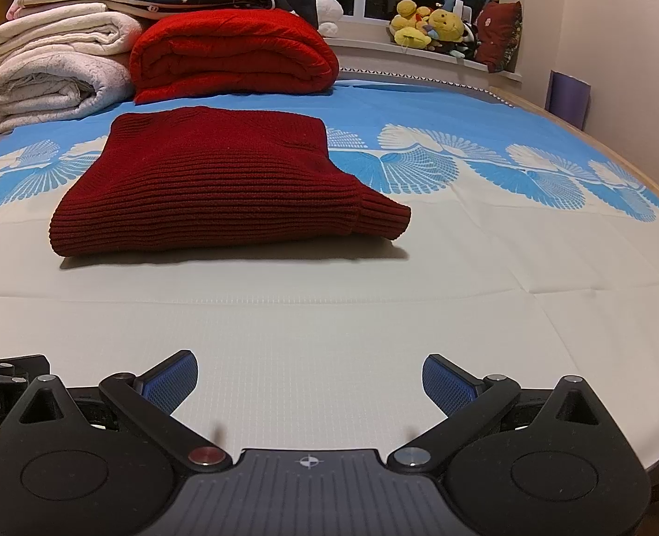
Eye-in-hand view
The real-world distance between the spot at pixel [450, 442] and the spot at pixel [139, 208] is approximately 0.294 metres.
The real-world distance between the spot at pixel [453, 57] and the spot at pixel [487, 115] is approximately 0.590 metres.
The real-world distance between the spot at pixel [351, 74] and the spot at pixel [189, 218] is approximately 1.094 metres.
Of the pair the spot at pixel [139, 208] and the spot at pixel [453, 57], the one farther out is the spot at pixel [453, 57].
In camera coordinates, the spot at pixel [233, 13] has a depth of 0.721 metres.
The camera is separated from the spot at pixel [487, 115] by 0.922 metres.
